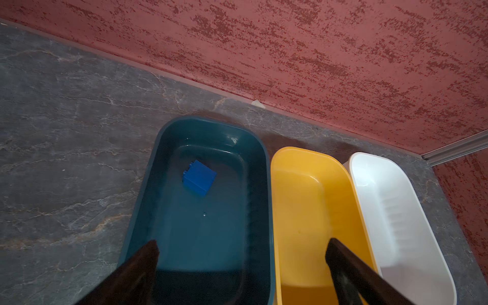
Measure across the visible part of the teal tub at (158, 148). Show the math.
Physical size ≈ 16.4 cm
Edges: (133, 210), (271, 210)
Size in pixels = 271 - 133 = 138 px
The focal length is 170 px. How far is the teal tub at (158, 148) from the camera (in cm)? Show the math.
Depth = focal length * physical size / size in pixels = 170 * 16.4 / 138 = 20.2 cm
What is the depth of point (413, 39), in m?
0.292
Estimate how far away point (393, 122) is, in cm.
46.6
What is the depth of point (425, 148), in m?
0.560
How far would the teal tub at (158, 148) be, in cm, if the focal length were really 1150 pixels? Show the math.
Depth = focal length * physical size / size in pixels = 1150 * 16.4 / 138 = 136.7 cm
